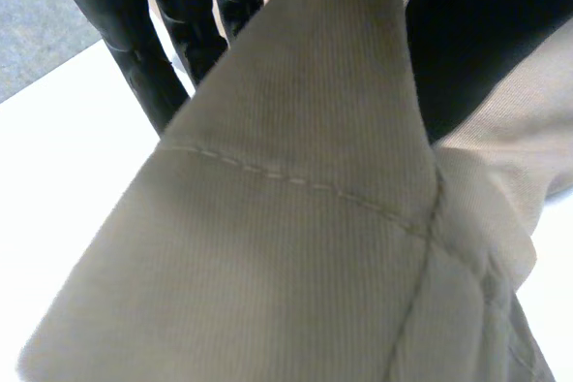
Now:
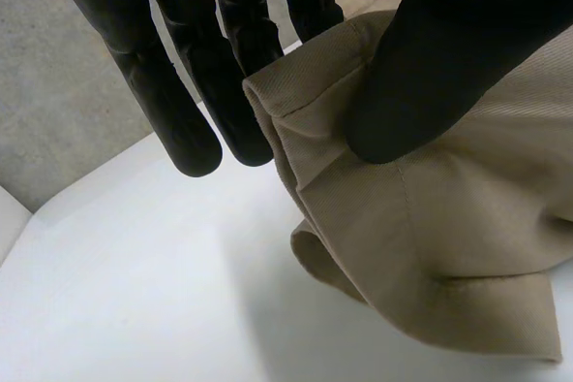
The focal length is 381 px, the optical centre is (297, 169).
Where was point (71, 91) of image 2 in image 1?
out of view
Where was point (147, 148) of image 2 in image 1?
[28, 99]
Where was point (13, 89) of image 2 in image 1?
out of view
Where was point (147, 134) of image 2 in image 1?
[29, 84]
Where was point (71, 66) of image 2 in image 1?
out of view
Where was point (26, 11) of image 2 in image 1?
out of view
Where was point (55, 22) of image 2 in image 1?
out of view
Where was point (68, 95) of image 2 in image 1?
out of view
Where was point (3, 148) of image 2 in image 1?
out of view
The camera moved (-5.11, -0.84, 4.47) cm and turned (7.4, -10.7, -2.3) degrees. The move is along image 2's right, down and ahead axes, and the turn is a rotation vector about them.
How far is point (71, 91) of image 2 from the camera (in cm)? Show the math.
In image 1: out of view, so can't triangulate
Estimated depth ≈ 58.9 cm
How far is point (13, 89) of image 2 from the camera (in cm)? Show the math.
In image 1: out of view, so can't triangulate
Estimated depth ≈ 56.4 cm
